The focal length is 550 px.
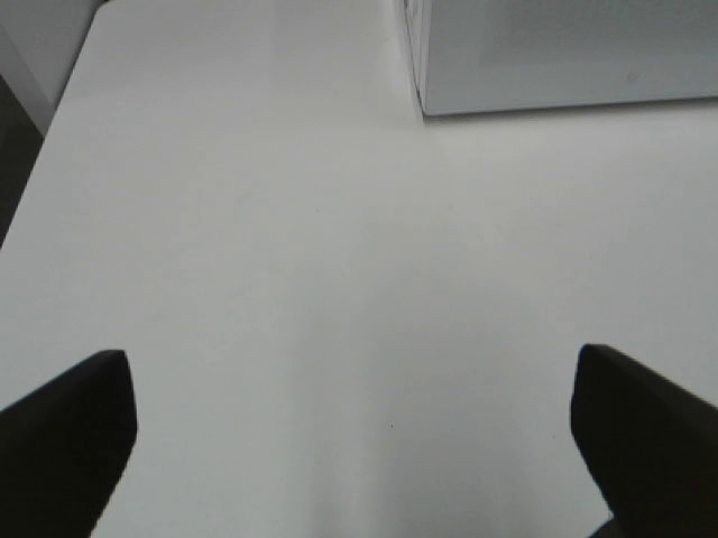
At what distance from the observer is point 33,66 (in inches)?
20.77

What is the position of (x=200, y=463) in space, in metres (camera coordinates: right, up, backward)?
(-0.097, -0.136, -0.347)

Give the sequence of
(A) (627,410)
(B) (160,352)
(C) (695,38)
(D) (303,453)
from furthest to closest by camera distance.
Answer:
(C) (695,38) → (B) (160,352) → (D) (303,453) → (A) (627,410)

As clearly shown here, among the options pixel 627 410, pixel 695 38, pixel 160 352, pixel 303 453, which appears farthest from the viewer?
pixel 695 38

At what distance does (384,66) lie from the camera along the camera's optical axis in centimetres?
54.8

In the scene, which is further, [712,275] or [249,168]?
[249,168]

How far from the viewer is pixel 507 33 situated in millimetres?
425

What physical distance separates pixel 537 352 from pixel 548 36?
0.788 feet

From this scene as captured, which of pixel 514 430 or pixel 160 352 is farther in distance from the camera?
pixel 160 352

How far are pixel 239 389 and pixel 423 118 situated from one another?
287 millimetres

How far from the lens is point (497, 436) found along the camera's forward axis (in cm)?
34.7

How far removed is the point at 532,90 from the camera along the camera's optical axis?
0.471m

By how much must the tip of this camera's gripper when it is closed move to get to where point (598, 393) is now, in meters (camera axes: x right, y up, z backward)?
(0.048, 0.002, 0.010)

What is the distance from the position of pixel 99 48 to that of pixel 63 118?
10.4cm

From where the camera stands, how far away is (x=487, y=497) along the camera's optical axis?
1.074 ft

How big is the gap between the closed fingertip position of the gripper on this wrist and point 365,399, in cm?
25.3

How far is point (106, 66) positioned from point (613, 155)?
0.495 meters

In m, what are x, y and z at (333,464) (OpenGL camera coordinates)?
(-0.014, -0.135, -0.342)

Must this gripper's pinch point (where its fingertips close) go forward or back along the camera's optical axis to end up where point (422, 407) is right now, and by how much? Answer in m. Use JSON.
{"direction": "forward", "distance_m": 0.238}

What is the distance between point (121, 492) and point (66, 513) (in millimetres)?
282

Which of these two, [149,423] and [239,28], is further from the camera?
[239,28]

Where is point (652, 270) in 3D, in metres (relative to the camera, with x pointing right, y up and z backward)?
(0.214, -0.019, -0.405)

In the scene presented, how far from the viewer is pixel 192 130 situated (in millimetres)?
514

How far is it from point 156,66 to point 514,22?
355 millimetres

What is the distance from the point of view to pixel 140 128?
1.703ft

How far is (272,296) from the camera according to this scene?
16.21 inches

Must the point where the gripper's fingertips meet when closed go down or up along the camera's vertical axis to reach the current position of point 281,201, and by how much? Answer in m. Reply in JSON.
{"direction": "up", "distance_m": 0.068}
